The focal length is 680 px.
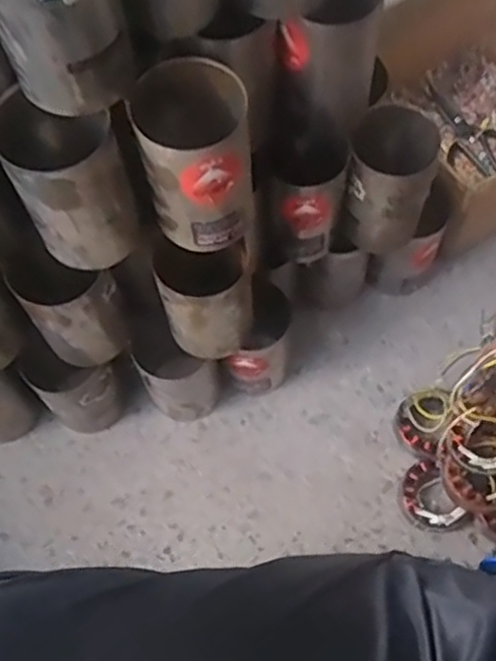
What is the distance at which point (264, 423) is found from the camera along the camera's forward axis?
85.6cm

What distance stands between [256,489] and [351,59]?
46.6 centimetres

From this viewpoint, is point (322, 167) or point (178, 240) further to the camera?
point (322, 167)

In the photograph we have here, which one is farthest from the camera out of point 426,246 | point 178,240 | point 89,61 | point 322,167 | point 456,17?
point 456,17

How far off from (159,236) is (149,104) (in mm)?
109

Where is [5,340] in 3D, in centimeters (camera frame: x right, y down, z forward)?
(-24.8, 1.5, 72.9)

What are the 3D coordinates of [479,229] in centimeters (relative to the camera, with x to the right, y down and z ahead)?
(29.4, -12.3, 88.4)

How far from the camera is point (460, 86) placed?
3.531 ft

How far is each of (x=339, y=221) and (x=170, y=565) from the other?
435 mm

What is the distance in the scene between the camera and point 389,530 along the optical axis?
30.77 inches

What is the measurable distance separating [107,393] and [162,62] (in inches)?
14.02

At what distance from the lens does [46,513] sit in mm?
814

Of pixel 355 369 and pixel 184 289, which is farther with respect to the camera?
pixel 355 369

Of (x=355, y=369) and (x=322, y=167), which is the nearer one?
(x=322, y=167)

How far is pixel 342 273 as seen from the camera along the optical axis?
86.8 centimetres

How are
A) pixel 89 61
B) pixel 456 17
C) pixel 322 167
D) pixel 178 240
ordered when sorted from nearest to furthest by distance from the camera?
pixel 89 61
pixel 178 240
pixel 322 167
pixel 456 17

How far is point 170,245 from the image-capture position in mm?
665

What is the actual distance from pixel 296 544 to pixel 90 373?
0.310 metres

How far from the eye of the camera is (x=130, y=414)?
86.9 cm

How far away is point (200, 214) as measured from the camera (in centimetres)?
62.1

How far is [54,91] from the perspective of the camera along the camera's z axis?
0.552 metres

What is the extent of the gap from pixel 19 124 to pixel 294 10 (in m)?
0.240

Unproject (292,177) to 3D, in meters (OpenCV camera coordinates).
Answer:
(0.048, -0.153, 0.746)
